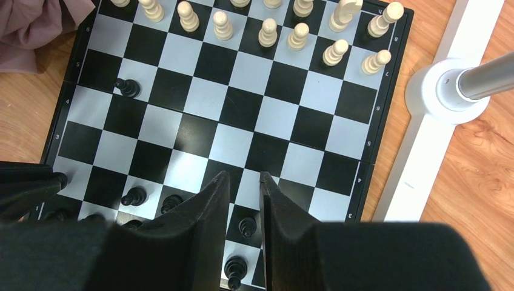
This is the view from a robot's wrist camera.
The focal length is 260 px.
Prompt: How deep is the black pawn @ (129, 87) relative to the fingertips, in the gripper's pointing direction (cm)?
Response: ~9.3 cm

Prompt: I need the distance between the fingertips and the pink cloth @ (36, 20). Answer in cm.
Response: ~21.3 cm

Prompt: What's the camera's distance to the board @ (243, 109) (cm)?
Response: ~22.5 cm

